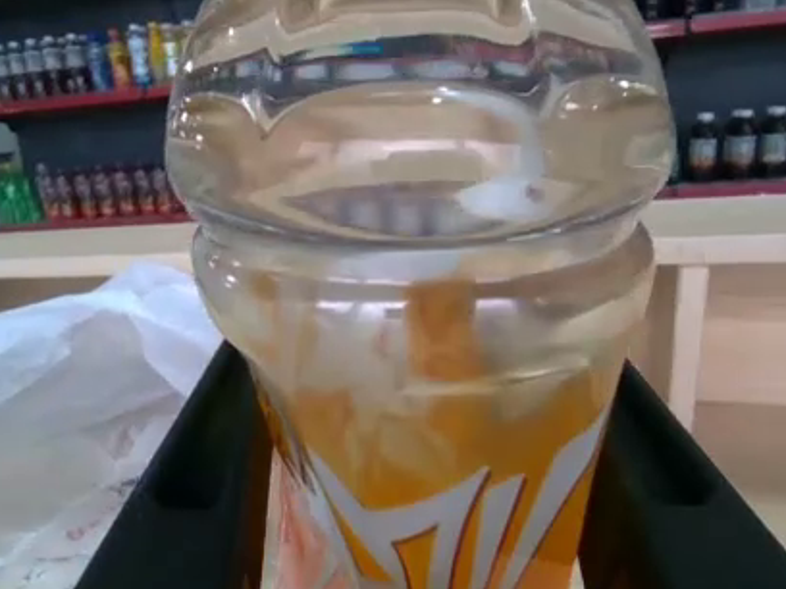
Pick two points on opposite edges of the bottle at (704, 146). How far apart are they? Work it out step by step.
True size ≈ 18.4 cm
Edge pixels: (704, 112), (704, 179)
Size in pixels = 179 - 112 = 67 px
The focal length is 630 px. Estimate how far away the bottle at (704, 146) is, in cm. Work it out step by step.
Depth = focal length · true size / size in pixels = 630 · 18.4 / 67 = 173.0 cm
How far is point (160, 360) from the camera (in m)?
0.502
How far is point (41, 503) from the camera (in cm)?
52.0
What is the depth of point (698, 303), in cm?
42.9
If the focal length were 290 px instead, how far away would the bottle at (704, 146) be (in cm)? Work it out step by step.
Depth = focal length · true size / size in pixels = 290 · 18.4 / 67 = 79.6 cm
